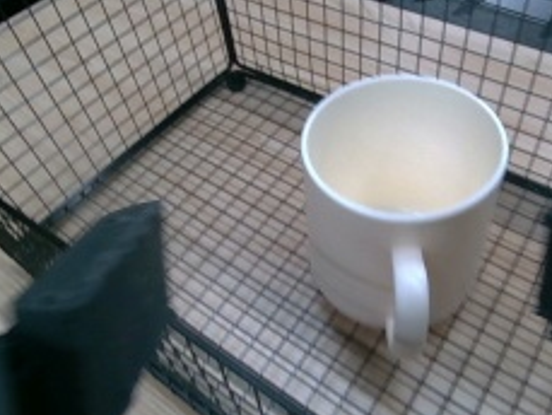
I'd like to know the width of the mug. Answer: about 0.075 metres
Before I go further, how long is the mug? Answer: about 0.116 metres
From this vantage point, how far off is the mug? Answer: about 0.273 metres
